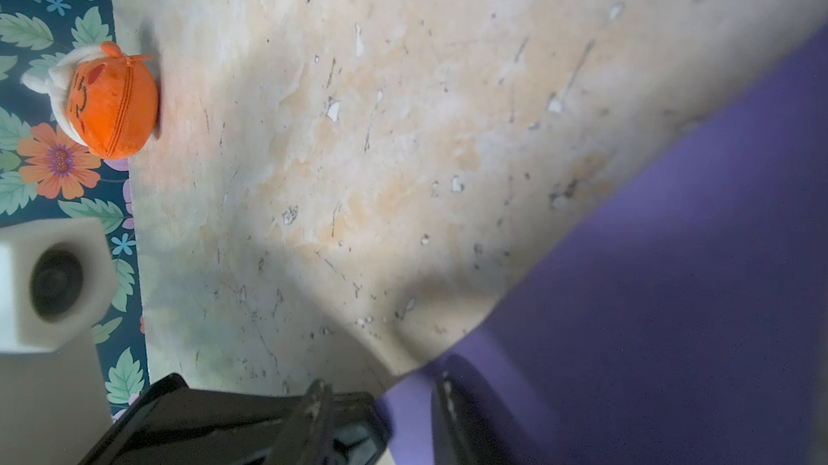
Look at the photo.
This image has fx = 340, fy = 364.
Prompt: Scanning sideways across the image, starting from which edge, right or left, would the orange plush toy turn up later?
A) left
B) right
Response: B

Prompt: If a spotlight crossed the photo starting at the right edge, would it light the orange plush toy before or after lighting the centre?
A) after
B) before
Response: A

